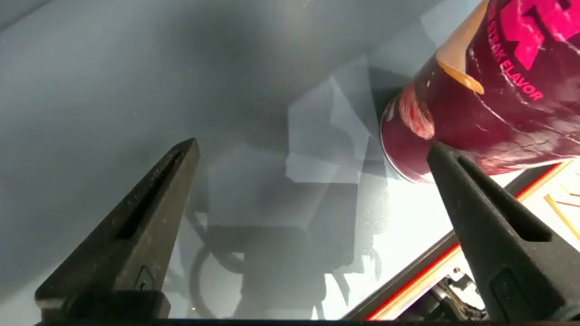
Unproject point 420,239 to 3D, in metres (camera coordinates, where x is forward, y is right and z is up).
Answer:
(0.173, 0.077, -0.042)

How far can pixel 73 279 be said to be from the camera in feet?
0.214

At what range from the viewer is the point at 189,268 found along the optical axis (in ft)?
0.560

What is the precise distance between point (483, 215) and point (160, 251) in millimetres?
99

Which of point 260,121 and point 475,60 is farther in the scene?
point 260,121

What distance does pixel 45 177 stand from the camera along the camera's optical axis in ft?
0.606

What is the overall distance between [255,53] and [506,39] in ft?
0.443

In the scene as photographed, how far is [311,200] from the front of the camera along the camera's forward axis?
0.571ft

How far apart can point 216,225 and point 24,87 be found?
0.153 m

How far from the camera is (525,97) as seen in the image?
3.17 inches

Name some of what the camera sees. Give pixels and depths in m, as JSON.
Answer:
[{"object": "grey shelf", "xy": [135, 81], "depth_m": 0.187}]

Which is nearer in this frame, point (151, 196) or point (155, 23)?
point (151, 196)

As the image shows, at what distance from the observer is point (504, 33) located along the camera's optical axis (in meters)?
0.080

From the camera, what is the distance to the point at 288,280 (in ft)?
0.554

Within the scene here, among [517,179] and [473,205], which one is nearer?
[473,205]

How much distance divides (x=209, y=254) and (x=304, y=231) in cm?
5.7

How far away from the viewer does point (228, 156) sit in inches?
7.08

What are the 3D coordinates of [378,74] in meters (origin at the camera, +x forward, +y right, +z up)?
(0.180, 0.054, 0.058)
